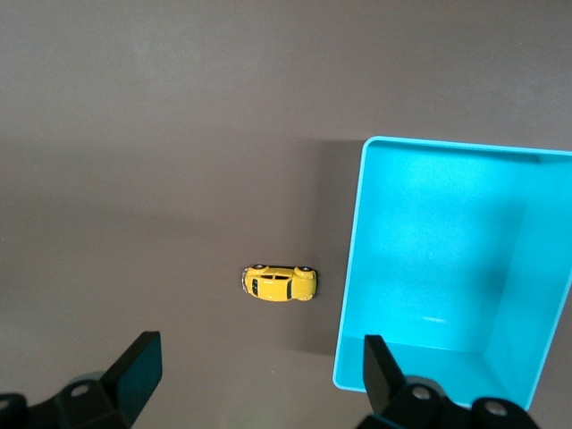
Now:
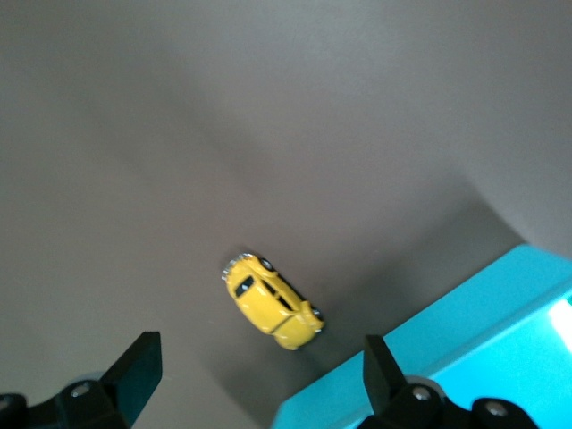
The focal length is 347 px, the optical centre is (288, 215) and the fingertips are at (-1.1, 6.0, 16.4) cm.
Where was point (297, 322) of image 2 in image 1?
[298, 281]
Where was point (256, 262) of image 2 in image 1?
[252, 270]
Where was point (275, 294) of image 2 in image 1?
[272, 277]
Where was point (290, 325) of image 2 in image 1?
[297, 286]
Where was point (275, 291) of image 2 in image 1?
[272, 275]
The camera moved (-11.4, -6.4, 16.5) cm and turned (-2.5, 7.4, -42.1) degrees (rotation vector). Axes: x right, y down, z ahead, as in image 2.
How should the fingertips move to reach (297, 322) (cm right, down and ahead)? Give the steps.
In image 1: (298, 281)
Lens distortion: small
Without the rotation = (298, 281) rotated by (2.5, -7.4, 42.1) degrees = (215, 241)
Shift in x = 215 − 297 = -82 px
Pixels from centre = 215 − 288 = -73 px
Depth = (focal length × move right − pixels from centre × move ahead) ÷ shift = (347 × (-11.4) − (-73) × 16.5) ÷ (-82) = (-3955.8 − (-1204.5)) ÷ (-82) = -2751.3 ÷ (-82) = 33.6 cm
Right of the camera = (x − centre x) × depth ÷ focal length = (297 − 288) × 33.6 ÷ 347 = 0.9 cm
Down from the camera = (y − centre y) × depth ÷ focal length = (322 − 215) × 33.6 ÷ 347 = 10.4 cm
From the fingertips = (right, down, depth) − fingertips = (0.9, 10.4, 33.6) − (-1.1, 6.0, 16.4) = (2.0, 4.4, 17.2) cm
Between the fingers? no
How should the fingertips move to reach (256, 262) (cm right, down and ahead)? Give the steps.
In image 1: (252, 270)
Lens distortion: small
Without the rotation = (252, 270) rotated by (2.5, -7.4, 42.1) degrees = (187, 202)
Shift in x = 187 − 256 = -69 px
Pixels from centre = 187 − 288 = -101 px
Depth = (focal length × move right − pixels from centre × move ahead) ÷ shift = (347 × (-11.4) − (-101) × 16.5) ÷ (-69) = (-3955.8 − (-1666.5)) ÷ (-69) = -2289.3 ÷ (-69) = 33.2 cm
Right of the camera = (x − centre x) × depth ÷ focal length = (256 − 288) × 33.2 ÷ 347 = -3.1 cm
Down from the camera = (y − centre y) × depth ÷ focal length = (262 − 215) × 33.2 ÷ 347 = 4.5 cm
From the fingertips = (right, down, depth) − fingertips = (-3.1, 4.5, 33.2) − (-1.1, 6.0, 16.4) = (-2.0, -1.5, 16.8) cm
Between the fingers? no
